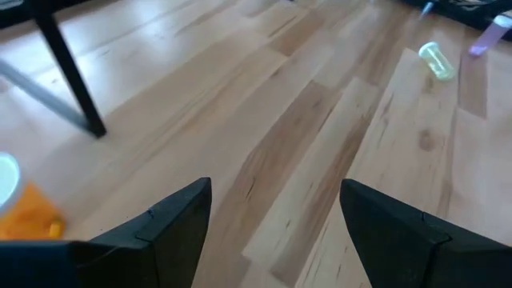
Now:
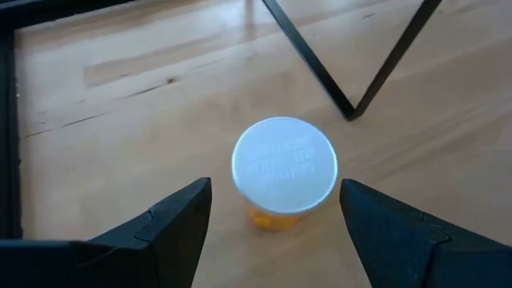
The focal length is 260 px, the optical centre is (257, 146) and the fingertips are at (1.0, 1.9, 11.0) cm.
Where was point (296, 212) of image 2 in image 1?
out of view
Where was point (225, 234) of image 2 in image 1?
out of view
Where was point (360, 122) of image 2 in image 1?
[108, 137]
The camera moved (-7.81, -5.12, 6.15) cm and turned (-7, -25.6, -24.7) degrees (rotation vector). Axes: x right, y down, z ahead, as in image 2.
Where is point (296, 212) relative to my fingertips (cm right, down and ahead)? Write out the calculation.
In image 1: out of view, so can't triangulate
Depth by eye ≈ 10.1 cm
Right of the camera = (x − centre x) × depth / focal length = (296 − 257) × 10.1 / 260 = 1.5 cm
Down from the camera = (y − centre y) × depth / focal length = (212 − 146) × 10.1 / 260 = 2.6 cm
From the fingertips = (right, down, depth) − fingertips = (1.5, 2.6, 10.1) − (1.0, 1.9, 11.0) = (0.5, 0.7, -0.9) cm
Between the fingers? yes
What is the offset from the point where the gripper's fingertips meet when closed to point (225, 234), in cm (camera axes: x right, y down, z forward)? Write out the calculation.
In image 1: out of view, so can't triangulate
Depth by eye ≈ 15.6 cm
Right of the camera = (x − centre x) × depth / focal length = (225 − 257) × 15.6 / 260 = -1.9 cm
Down from the camera = (y − centre y) × depth / focal length = (234 − 146) × 15.6 / 260 = 5.3 cm
From the fingertips = (right, down, depth) − fingertips = (-1.9, 5.3, 15.6) − (1.0, 1.9, 11.0) = (-2.9, 3.4, 4.6) cm
Between the fingers? no
